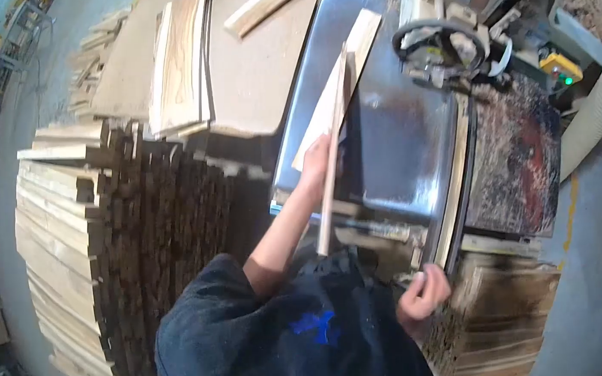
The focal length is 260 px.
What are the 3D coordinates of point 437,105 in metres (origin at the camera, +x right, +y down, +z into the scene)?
(0.355, -0.219, 0.604)

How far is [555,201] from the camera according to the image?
1.823 feet

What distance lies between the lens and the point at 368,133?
0.627 meters

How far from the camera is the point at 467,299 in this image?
0.839 meters

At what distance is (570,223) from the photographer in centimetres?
110.4

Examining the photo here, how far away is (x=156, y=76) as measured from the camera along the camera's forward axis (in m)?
0.671

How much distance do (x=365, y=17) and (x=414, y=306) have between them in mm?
745

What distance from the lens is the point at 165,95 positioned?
2.171 ft

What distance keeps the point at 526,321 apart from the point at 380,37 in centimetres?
128.5

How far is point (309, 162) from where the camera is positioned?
1.683 feet

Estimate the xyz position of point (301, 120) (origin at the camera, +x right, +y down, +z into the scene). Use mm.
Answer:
(-1, -171, 652)

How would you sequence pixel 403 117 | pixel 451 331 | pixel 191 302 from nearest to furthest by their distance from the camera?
pixel 191 302
pixel 403 117
pixel 451 331

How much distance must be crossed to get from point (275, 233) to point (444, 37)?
1.688 ft

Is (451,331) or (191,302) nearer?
(191,302)

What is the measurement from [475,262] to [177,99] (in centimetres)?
121.8

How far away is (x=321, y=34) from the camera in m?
0.641

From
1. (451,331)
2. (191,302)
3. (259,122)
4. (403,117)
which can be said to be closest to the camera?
(191,302)

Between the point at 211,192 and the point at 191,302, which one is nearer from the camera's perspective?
the point at 191,302

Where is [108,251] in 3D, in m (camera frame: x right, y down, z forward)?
(-0.471, 0.155, 0.500)

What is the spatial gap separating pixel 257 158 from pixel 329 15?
92.1cm

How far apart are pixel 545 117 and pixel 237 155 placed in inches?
57.00

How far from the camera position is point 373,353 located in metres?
0.242
